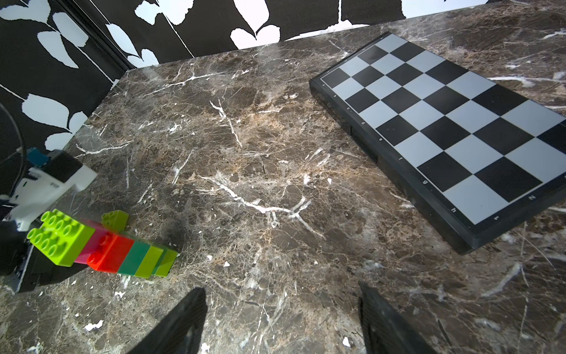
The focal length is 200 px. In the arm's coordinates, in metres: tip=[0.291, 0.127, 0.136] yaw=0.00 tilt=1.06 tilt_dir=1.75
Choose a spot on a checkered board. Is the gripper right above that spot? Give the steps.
Checkered board: pixel (468, 140)
Going straight down, the gripper lands at: (319, 307)
Offset right in the picture ≈ 0.168 m
Offset up in the picture ≈ 0.132 m
Picture right, in the arm's axes = (cos(yaw), sin(yaw)) = (cos(0.00), sin(0.00)) = (1.000, 0.000)
Picture up, in the arm's axes = (-sin(yaw), cos(yaw)) = (0.000, 1.000)
Move = offset right · picture right + offset up · picture up = 0.168 · (1.000, 0.000) + 0.132 · (0.000, 1.000) = (0.168, 0.132) m
Goal = tip + move = (0.291, 0.127) + (0.168, 0.132) = (0.459, 0.259) m
Distance to move = √(0.168² + 0.132²) = 0.214 m
Lined up (within 0.02 m)? 0.214 ≥ 0.02, so no
